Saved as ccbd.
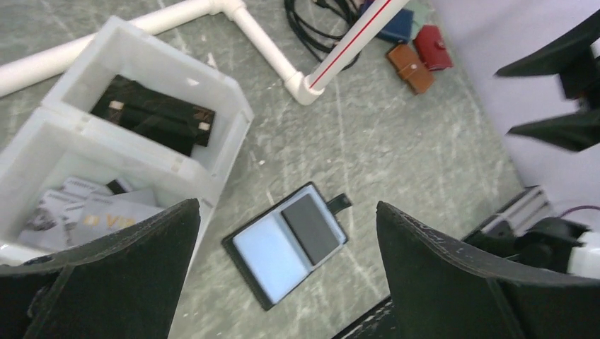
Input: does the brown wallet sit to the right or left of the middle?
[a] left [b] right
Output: b
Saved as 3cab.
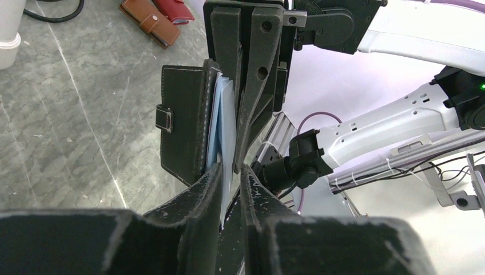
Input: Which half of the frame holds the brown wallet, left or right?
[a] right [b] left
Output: b
